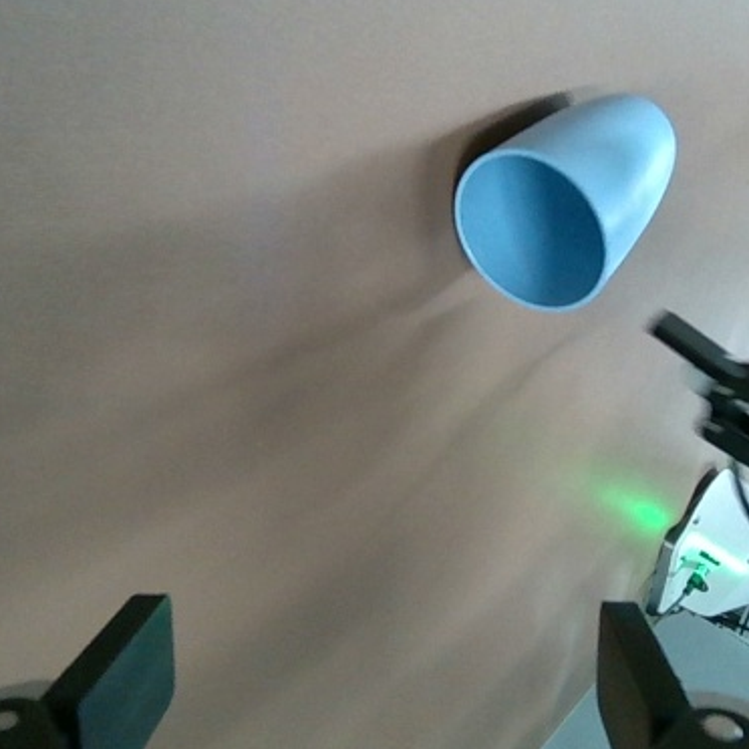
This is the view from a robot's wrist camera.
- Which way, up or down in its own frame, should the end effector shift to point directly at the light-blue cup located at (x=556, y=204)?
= up
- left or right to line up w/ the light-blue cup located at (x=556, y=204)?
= right
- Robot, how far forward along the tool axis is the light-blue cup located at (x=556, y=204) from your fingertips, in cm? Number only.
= 22
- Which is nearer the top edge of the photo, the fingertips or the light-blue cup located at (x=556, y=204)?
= the light-blue cup located at (x=556, y=204)
